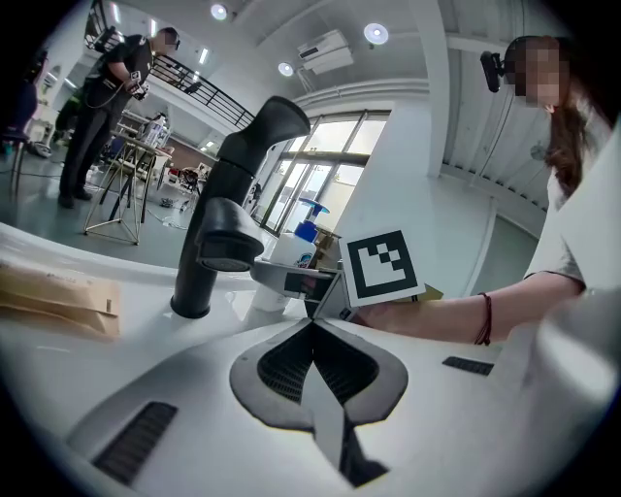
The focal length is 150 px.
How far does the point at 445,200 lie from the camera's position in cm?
169.8

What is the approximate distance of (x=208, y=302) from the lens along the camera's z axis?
0.13m

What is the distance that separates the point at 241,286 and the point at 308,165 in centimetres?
421.7

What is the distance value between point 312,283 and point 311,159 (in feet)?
14.01

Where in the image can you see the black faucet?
(228, 215)

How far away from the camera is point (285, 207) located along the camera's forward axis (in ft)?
12.59

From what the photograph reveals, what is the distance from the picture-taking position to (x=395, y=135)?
2244mm

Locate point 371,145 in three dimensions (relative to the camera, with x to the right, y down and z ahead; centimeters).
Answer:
(137.8, -235.2, 288.3)

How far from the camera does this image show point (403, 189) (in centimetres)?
208.3

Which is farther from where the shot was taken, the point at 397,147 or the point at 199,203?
the point at 397,147

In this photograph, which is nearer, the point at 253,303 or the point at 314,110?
the point at 253,303

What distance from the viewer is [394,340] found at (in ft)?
0.26

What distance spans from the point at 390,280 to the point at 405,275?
0.01 meters

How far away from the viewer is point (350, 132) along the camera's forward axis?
10.644 ft

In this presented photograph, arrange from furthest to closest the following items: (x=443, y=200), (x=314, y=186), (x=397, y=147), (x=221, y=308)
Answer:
(x=314, y=186)
(x=397, y=147)
(x=443, y=200)
(x=221, y=308)

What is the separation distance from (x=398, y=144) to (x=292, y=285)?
129.38 inches

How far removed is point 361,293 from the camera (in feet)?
0.38

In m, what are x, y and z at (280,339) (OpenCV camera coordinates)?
(-0.019, 0.058, 0.081)
